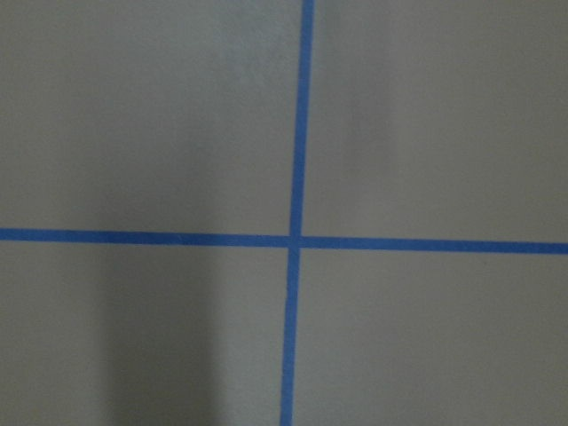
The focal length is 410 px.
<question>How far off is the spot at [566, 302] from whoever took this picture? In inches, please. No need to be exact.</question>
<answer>14 in</answer>
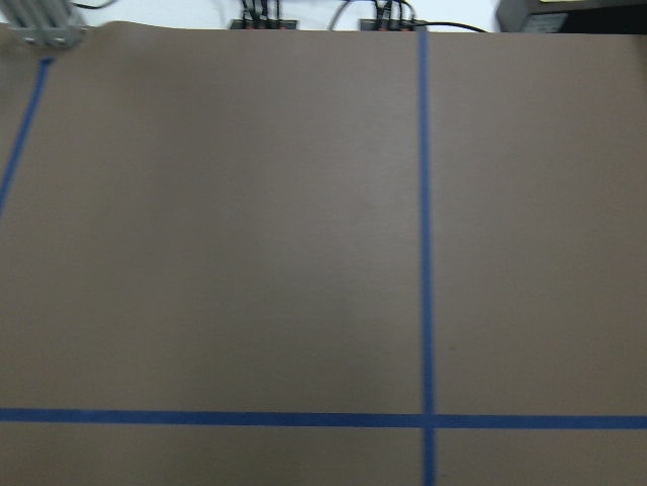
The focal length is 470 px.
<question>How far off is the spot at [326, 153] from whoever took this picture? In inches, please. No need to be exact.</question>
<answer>18 in</answer>
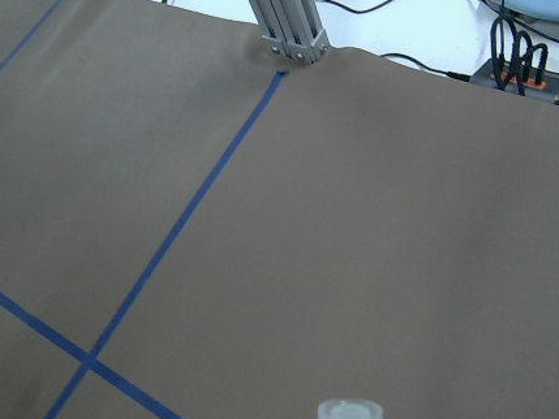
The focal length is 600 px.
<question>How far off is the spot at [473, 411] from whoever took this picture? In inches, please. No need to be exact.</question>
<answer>17 in</answer>
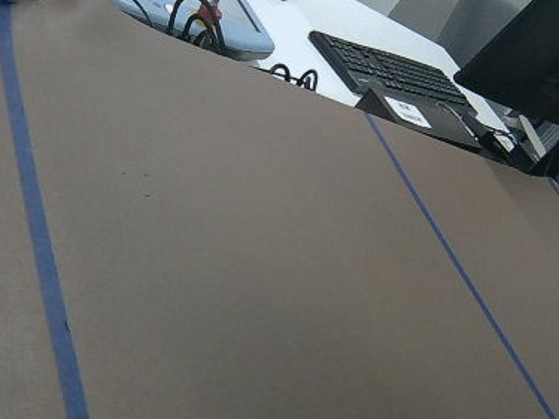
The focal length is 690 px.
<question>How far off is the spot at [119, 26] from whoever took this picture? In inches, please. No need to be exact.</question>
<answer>23 in</answer>
